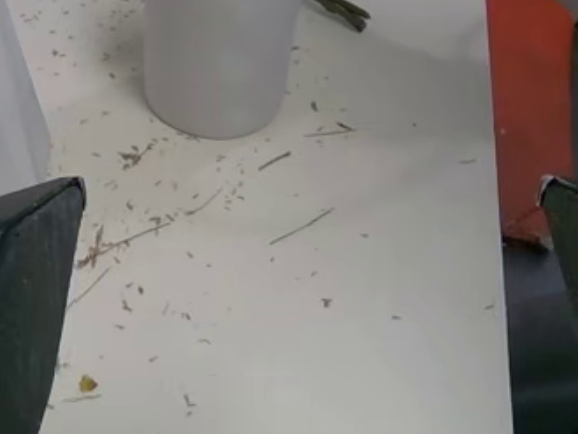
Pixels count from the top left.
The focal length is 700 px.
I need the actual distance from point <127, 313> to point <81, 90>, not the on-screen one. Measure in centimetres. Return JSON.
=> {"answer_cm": 14.4}
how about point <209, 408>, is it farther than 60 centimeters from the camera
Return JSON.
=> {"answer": false}
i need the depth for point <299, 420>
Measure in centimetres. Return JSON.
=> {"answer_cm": 25.4}
